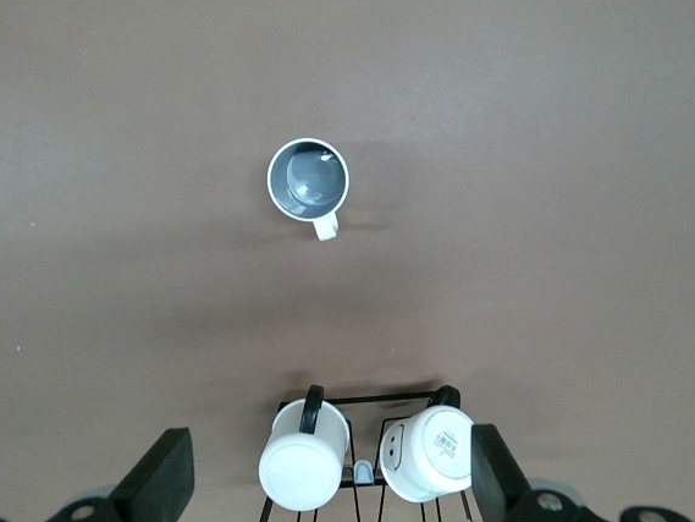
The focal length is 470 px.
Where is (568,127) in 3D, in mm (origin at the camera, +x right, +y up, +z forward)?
(255, 154, 535)

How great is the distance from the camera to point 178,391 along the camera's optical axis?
0.636 meters

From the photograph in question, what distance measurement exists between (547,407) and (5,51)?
78.8 centimetres

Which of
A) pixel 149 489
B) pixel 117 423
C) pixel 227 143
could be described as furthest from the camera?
pixel 117 423

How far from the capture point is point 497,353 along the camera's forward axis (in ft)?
1.977

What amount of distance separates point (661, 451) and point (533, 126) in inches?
18.70

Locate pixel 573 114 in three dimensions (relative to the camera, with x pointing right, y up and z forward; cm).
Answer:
(25.9, 16.8, 53.2)

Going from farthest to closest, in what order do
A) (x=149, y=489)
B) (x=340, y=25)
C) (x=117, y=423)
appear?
(x=117, y=423)
(x=340, y=25)
(x=149, y=489)

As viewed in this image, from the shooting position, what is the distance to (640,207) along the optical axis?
0.551 meters

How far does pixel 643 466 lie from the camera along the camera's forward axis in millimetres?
630

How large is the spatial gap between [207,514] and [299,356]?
283 mm

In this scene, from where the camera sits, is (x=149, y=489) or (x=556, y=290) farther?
(x=556, y=290)

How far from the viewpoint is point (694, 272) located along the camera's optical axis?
22.26 inches

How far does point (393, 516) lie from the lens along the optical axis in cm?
62.3

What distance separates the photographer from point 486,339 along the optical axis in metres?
0.599

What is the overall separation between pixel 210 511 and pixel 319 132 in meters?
0.548

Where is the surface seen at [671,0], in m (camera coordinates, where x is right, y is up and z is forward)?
(0.352, 0.283, 0.499)

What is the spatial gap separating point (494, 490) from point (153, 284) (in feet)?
1.840

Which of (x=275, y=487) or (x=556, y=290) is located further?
(x=556, y=290)

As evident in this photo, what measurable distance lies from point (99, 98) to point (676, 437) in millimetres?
849

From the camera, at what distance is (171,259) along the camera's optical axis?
59.5cm

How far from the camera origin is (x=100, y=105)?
1.822ft

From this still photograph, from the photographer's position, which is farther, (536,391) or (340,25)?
(536,391)
